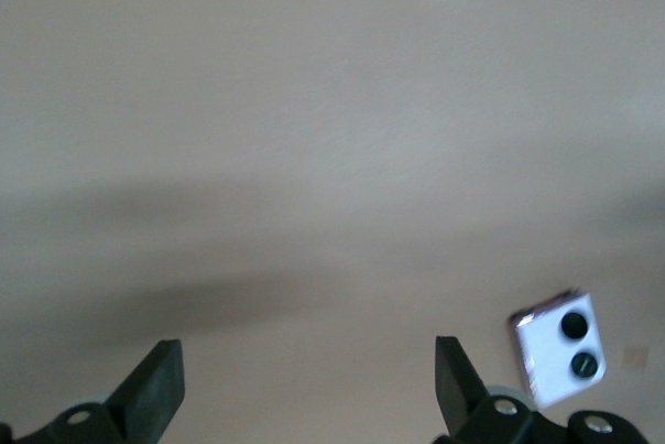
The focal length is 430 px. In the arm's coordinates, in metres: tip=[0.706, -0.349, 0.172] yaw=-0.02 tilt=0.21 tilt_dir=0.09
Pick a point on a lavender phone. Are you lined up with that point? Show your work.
Lavender phone: pixel (560, 348)
Spot straight below the gripper: (277, 248)
Error right in the picture ≈ 0.255 m
Error up in the picture ≈ -0.109 m
Picture right, in the arm's axes = (cos(yaw), sin(yaw)) = (cos(-0.02), sin(-0.02)) = (1.000, -0.020)
Picture up, in the arm's axes = (-sin(yaw), cos(yaw)) = (0.020, 1.000)
Move = error right * picture right + error up * picture up = 0.255 * (1.000, -0.020) + (-0.109) * (0.020, 1.000) = (0.253, -0.114) m
Goal = tip + move = (0.706, -0.349) + (0.253, -0.114) = (0.959, -0.463) m
Distance to move = sqrt(0.253^2 + (-0.114)^2) = 0.277 m
Lined up (within 0.02 m)? 0.277 >= 0.02, so no
